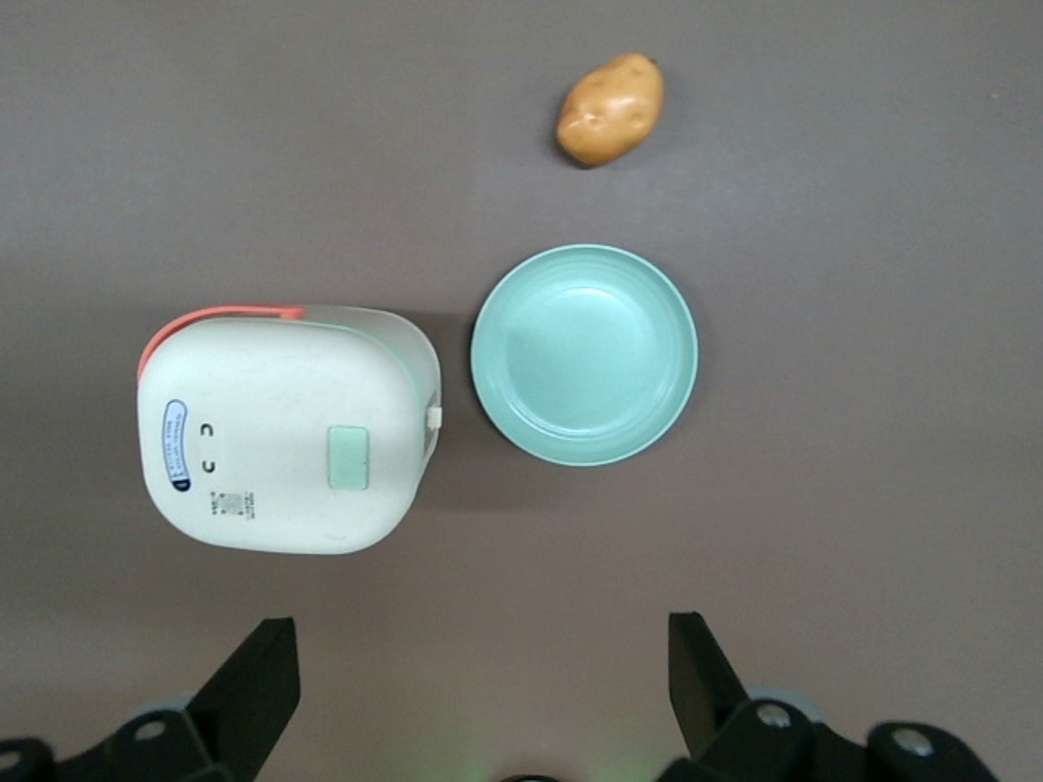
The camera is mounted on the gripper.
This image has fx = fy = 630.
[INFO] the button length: 1.6 inches
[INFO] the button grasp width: 1.0 inches
